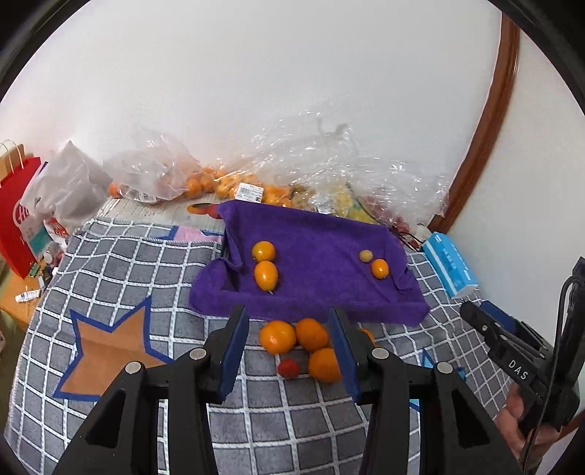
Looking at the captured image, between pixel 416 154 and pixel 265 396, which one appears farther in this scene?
pixel 416 154

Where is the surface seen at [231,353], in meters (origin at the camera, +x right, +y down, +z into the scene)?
(-0.022, 0.039, 0.079)

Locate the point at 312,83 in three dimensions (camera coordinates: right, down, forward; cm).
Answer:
(5.1, -36.4, 37.9)

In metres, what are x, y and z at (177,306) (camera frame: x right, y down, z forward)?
(-0.134, 0.063, 0.243)

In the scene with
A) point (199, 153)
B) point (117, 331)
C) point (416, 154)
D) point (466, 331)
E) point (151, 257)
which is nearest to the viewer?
point (117, 331)

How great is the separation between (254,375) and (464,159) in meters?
0.816

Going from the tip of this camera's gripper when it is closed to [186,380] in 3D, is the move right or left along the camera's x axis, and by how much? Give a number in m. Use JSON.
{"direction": "left", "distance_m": 0.033}

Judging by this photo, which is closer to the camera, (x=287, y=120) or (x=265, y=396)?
(x=265, y=396)

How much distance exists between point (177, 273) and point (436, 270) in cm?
51.3

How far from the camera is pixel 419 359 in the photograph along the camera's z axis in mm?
273

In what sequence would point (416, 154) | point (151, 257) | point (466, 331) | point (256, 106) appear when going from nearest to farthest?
1. point (151, 257)
2. point (466, 331)
3. point (256, 106)
4. point (416, 154)

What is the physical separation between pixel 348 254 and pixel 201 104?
1.433 ft

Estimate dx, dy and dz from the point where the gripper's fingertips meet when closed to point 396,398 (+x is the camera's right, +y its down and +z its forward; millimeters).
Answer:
(33, 9, -78)

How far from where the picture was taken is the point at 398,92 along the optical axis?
1.284 ft

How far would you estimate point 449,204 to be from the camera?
0.610m

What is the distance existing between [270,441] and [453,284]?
17.75 inches

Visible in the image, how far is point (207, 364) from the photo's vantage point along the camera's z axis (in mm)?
72

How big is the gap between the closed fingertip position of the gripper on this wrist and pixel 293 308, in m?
0.140

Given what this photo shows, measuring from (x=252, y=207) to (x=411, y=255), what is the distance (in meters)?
0.361

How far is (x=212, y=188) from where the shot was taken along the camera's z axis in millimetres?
452

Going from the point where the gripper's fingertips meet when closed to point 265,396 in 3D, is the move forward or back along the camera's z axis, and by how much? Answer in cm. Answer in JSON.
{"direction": "forward", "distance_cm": 7.1}

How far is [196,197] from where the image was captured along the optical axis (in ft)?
1.423

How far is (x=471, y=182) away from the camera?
1.722 feet

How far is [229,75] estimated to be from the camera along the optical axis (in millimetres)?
343

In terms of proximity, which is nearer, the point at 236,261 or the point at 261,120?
the point at 236,261

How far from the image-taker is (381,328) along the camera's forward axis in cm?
30.8
